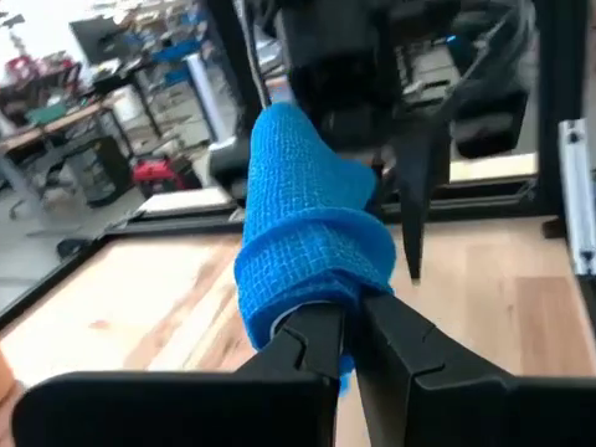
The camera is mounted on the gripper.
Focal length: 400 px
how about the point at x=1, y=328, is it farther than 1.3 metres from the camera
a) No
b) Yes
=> a) No
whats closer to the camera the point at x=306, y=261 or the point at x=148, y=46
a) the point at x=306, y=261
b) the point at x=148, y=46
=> a) the point at x=306, y=261
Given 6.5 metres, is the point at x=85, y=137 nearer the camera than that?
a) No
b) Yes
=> b) Yes
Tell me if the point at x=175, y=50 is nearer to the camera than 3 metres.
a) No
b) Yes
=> a) No
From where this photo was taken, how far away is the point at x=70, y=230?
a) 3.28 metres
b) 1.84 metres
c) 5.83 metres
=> a) 3.28 metres
